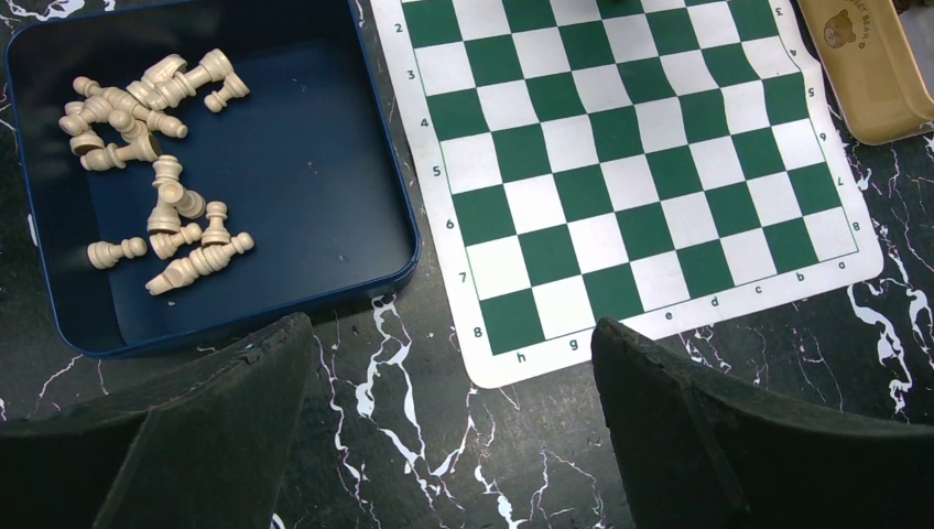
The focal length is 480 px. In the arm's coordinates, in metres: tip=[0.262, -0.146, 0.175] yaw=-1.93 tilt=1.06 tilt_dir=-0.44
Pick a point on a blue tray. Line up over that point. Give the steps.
Blue tray: pixel (290, 157)
Going straight down, the gripper lands at: (418, 341)
Error right in the picture: about -0.087 m
Error up in the picture: about 0.120 m
Picture right, in the arm's axes = (cos(yaw), sin(yaw)) = (cos(-1.93), sin(-1.93)) = (-0.352, -0.936)
Picture up, in the arm's axes = (-sin(yaw), cos(yaw)) = (0.936, -0.352)
Move = error right * picture right + error up * picture up = -0.087 * (-0.352, -0.936) + 0.120 * (0.936, -0.352) = (0.143, 0.039) m
New position = tip + move = (0.262, -0.146) + (0.143, 0.039) = (0.405, -0.107) m
Distance to move = sqrt(0.143^2 + 0.039^2) = 0.148 m
Already lined up (within 0.02 m)? 0.148 >= 0.02, so no
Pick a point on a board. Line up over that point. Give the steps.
Board: pixel (643, 197)
Going straight down, the gripper lands at: (418, 341)
Error right in the picture: about 0.160 m
Error up in the picture: about 0.102 m
Picture right, in the arm's axes = (cos(yaw), sin(yaw)) = (cos(-1.93), sin(-1.93)) = (-0.352, -0.936)
Picture up, in the arm's axes = (-sin(yaw), cos(yaw)) = (0.936, -0.352)
Move = error right * picture right + error up * picture up = 0.160 * (-0.352, -0.936) + 0.102 * (0.936, -0.352) = (0.039, -0.186) m
New position = tip + move = (0.262, -0.146) + (0.039, -0.186) = (0.301, -0.332) m
Distance to move = sqrt(0.039^2 + (-0.186)^2) = 0.190 m
Already lined up (within 0.02 m)? 0.190 >= 0.02, so no
